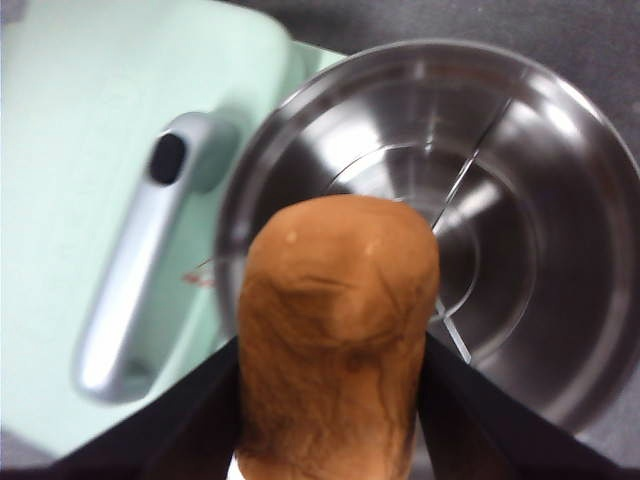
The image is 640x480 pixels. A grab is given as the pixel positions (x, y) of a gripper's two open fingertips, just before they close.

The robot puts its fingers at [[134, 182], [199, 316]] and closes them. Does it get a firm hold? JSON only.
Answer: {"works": true}

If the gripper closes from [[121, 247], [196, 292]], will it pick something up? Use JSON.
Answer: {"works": true}

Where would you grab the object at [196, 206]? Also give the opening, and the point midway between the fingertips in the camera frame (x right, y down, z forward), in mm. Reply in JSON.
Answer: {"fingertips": [[114, 233], [225, 260]], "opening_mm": 60, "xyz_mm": [-77, 4, 218]}

